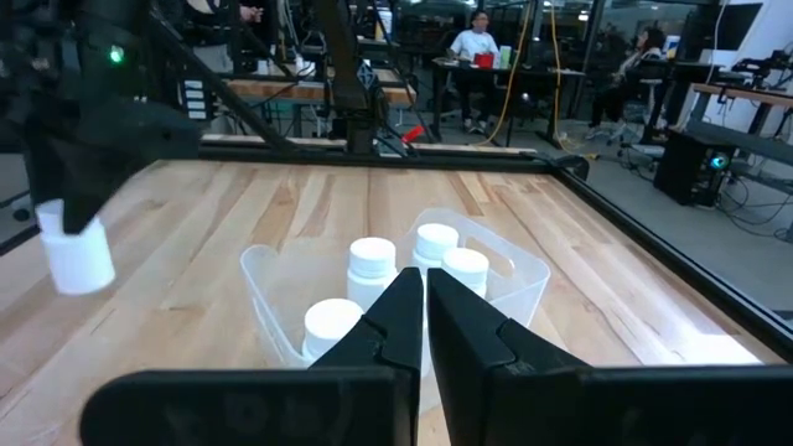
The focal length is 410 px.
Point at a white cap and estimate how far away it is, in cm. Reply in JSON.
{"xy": [373, 252], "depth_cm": 31.1}
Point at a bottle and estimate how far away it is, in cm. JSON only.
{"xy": [466, 264], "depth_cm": 30.2}
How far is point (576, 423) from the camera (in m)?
0.039
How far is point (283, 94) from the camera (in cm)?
166.2
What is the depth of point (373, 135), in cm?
74.5
